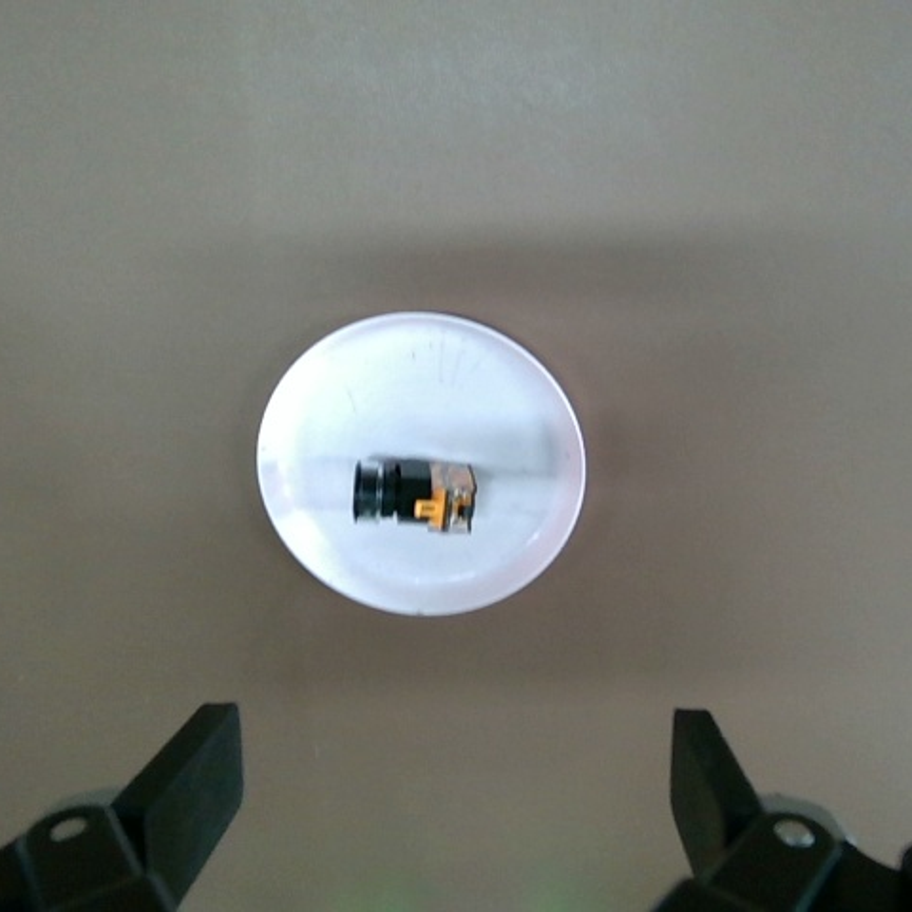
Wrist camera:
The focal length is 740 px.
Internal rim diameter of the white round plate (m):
0.175 m
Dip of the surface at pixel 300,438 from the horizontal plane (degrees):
16°
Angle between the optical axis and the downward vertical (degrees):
22°
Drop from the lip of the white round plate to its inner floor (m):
0.014 m
